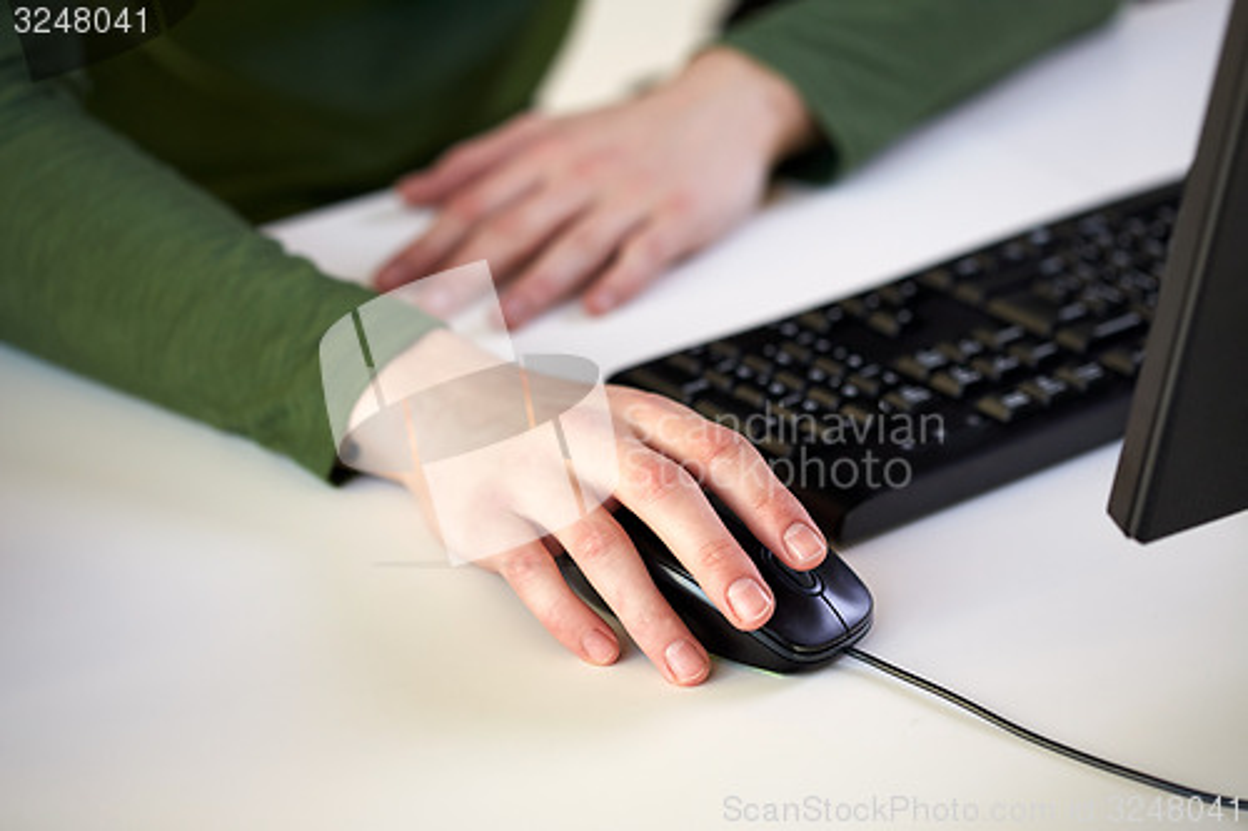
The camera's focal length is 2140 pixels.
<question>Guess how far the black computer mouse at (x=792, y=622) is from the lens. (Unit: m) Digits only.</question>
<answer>0.736</answer>
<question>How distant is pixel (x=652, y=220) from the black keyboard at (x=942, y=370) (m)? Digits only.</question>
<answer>0.218</answer>
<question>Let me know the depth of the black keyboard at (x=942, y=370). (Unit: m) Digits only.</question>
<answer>0.849</answer>
